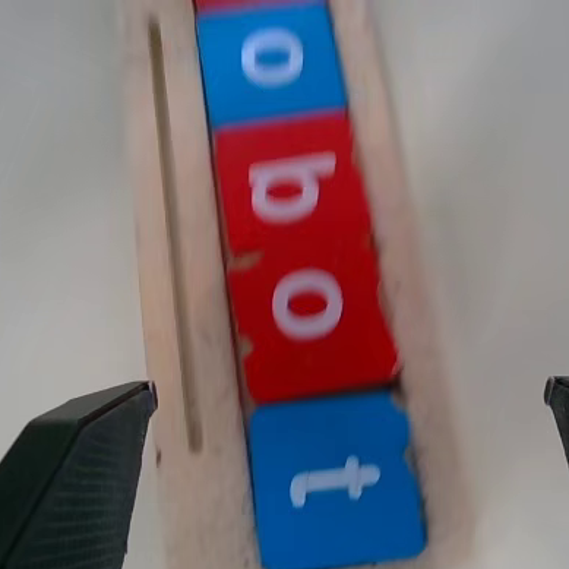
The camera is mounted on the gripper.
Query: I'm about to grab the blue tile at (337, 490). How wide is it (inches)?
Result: 1.1 in
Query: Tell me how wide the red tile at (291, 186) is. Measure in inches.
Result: 1.1 in
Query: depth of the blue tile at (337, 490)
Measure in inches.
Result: 4.0 in
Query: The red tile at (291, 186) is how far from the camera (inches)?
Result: 4.6 in
